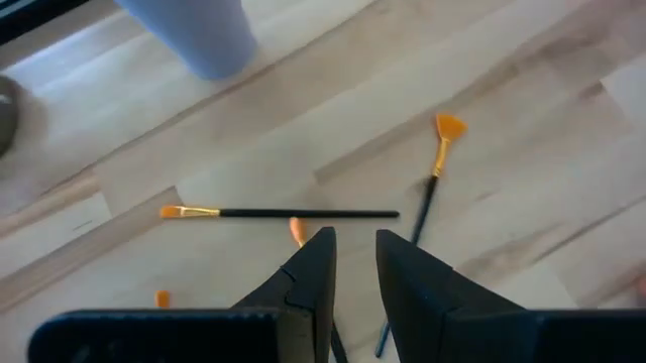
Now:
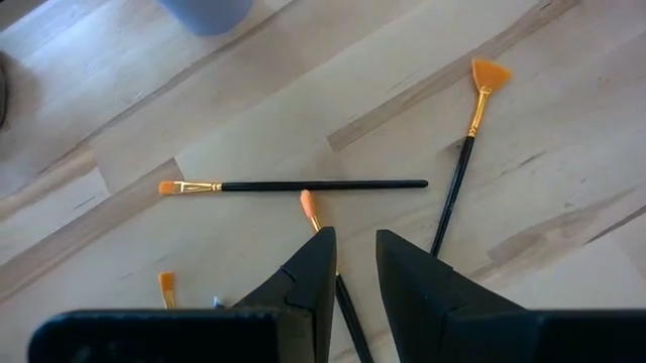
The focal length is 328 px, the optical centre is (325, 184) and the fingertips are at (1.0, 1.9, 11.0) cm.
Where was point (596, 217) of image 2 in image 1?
[533, 245]
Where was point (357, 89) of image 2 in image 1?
[341, 132]
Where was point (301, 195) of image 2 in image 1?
[290, 221]
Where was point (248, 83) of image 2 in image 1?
[247, 122]
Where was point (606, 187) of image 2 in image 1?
[541, 220]
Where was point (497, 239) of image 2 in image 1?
[456, 262]
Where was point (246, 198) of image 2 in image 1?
[241, 223]
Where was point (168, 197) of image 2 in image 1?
[168, 220]
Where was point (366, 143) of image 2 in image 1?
[347, 178]
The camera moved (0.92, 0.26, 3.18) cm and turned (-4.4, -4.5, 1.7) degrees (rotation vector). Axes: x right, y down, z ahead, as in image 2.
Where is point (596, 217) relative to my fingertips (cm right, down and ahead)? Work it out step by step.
In image 1: (533, 245)
Lens distortion: small
Without the rotation = (533, 245) rotated by (4.4, 4.5, -1.7) degrees = (570, 215)
Parallax in x = 570 - 596 = -26 px
Pixels from centre = 570 - 325 = 245 px
Depth = (focal length × move right - pixels from centre × move ahead) / parallax = (328 × 0.92 - 245 × 3.18) / (-26) = (301.76 - 779.1) / (-26) = -477.34 / (-26) = 18.4 cm
Right of the camera ≈ 15.4 cm
Down from the camera ≈ 1.9 cm
From the fingertips = (right, down, depth) - fingertips = (15.4, 1.9, 18.4) - (1.0, 1.9, 11.0) = (14.4, 0.0, 7.4) cm
Is that point where the fingertips would close? no
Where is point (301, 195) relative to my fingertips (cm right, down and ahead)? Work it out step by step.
In image 1: (290, 221)
Lens distortion: small
Without the rotation = (290, 221) rotated by (4.4, 4.5, -1.7) degrees = (317, 196)
Parallax in x = 317 - 301 = 16 px
Pixels from centre = 317 - 325 = -8 px
Depth = (focal length × move right - pixels from centre × move ahead) / parallax = (328 × 0.92 - (-8) × 3.18) / 16 = (301.76 - (-25.44)) / 16 = 327.2 / 16 = 20.4 cm
Right of the camera = (x - centre x) × depth / focal length = (301 - 325) × 20.4 / 328 = -1.5 cm
Down from the camera = (y - centre y) × depth / focal length = (195 - 184) × 20.4 / 328 = 0.7 cm
From the fingertips = (right, down, depth) - fingertips = (-1.5, 0.7, 20.4) - (1.0, 1.9, 11.0) = (-2.5, -1.2, 9.4) cm
Is that point where the fingertips would close? no
